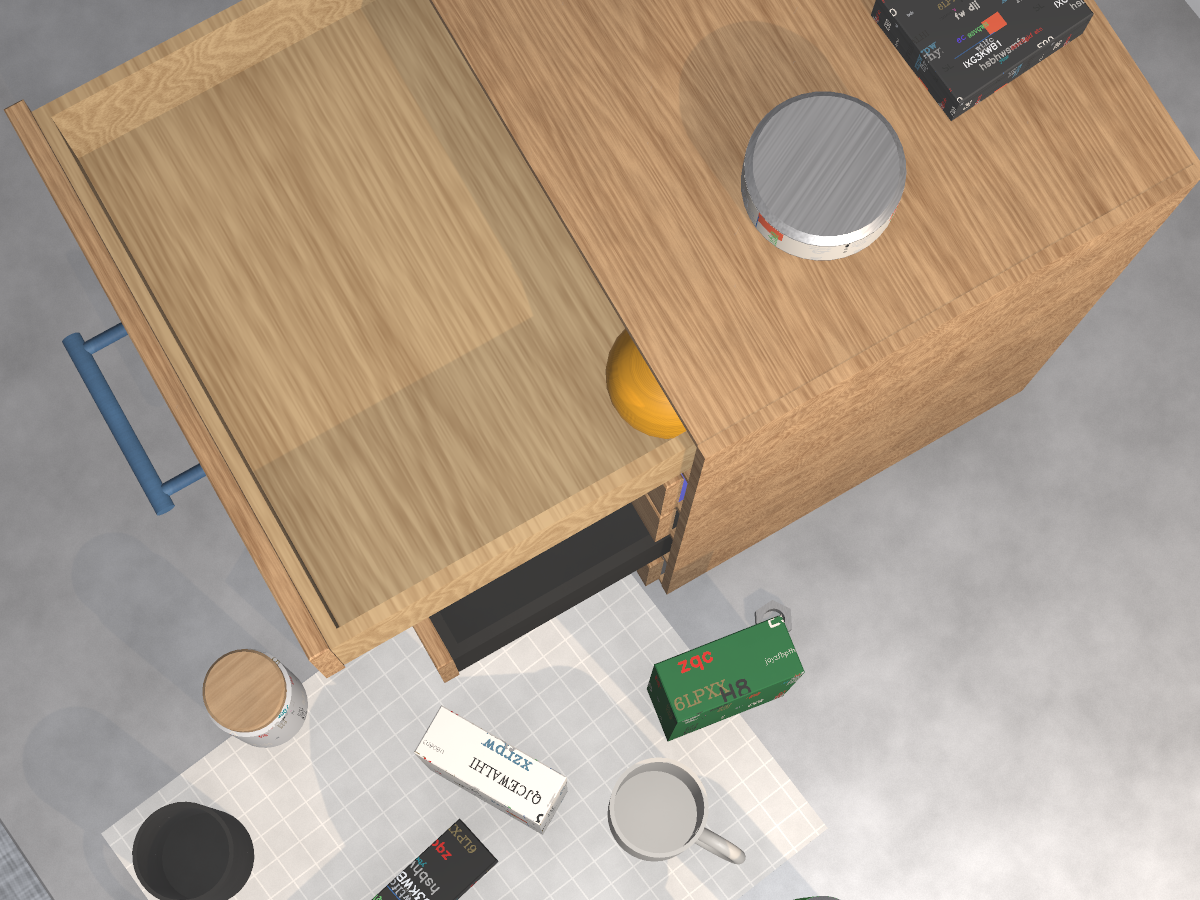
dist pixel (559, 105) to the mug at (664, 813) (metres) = 0.62
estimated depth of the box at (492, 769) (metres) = 1.50
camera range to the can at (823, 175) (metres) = 1.20
